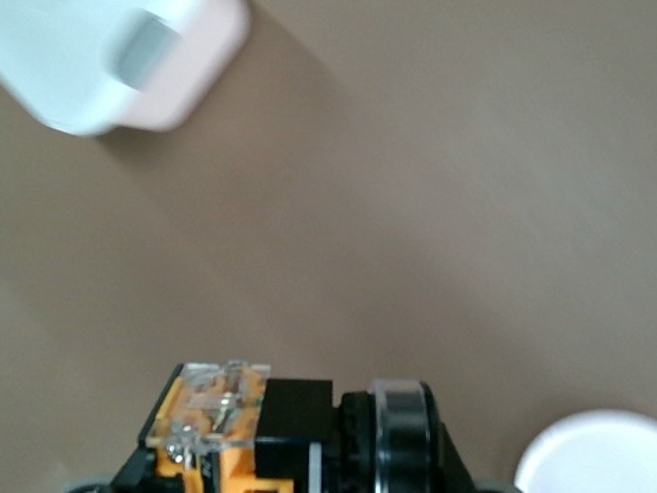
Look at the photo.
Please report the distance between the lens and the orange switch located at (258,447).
Estimated at 11.2 centimeters.
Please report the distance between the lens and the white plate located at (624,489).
Estimated at 51.2 centimeters.
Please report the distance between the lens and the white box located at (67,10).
Estimated at 52.9 centimeters.
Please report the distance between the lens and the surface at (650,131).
Estimated at 50.3 centimeters.
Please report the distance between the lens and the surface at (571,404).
Estimated at 52.9 centimeters.
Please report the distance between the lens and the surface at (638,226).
Estimated at 50.7 centimeters.
